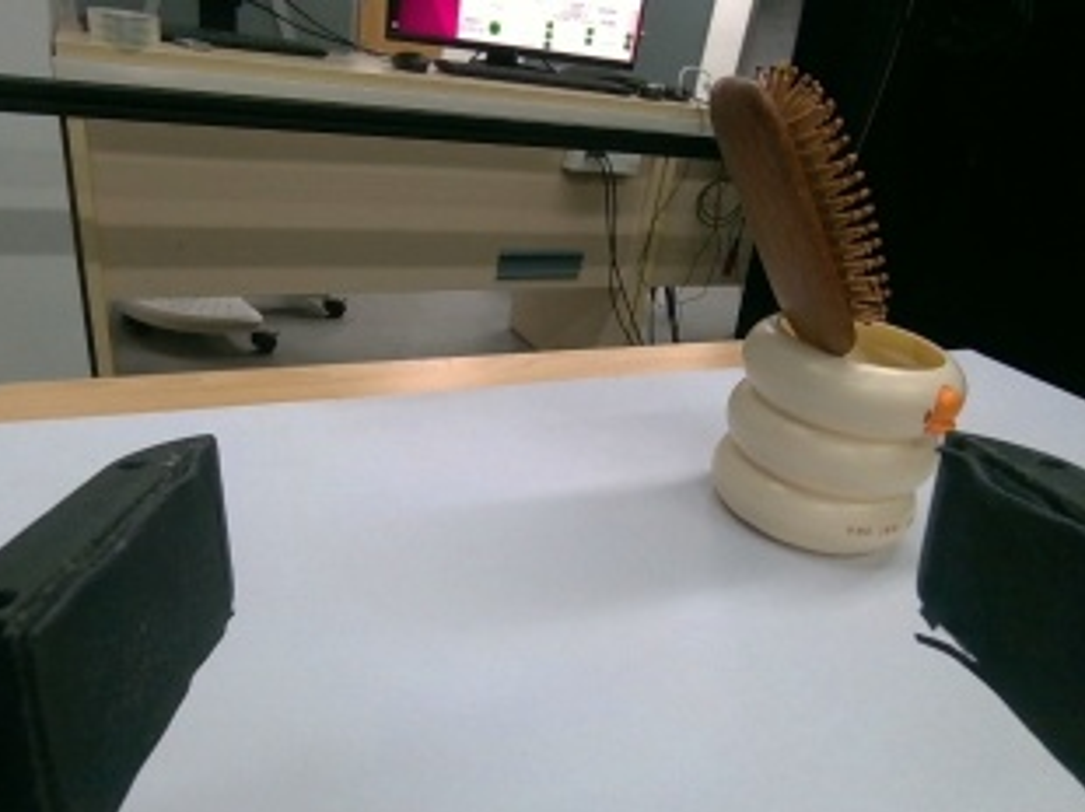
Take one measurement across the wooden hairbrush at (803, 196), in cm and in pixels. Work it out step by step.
Physical span ≈ 11.5 cm
Endpoints: (759, 79), (856, 334)
Apparent span = sqrt((856 - 759)^2 + (334 - 79)^2) = 273 px
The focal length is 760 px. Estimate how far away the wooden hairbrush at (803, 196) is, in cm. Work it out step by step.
Depth = focal length * physical span / apparent span = 760 * 11.5 / 273 = 32.0 cm
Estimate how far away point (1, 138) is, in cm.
116.8
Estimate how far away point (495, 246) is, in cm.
163.3
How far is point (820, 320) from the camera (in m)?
0.330
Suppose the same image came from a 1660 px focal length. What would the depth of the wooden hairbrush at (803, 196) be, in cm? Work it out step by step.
Depth = focal length * physical span / apparent span = 1660 * 11.5 / 273 = 69.9 cm
